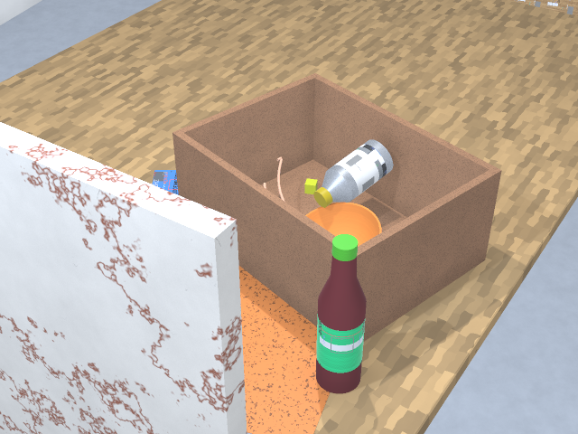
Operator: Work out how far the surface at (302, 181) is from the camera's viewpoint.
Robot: approximately 1.48 metres
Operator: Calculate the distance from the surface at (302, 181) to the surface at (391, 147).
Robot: approximately 0.20 metres
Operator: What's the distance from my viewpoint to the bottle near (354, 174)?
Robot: approximately 1.30 metres
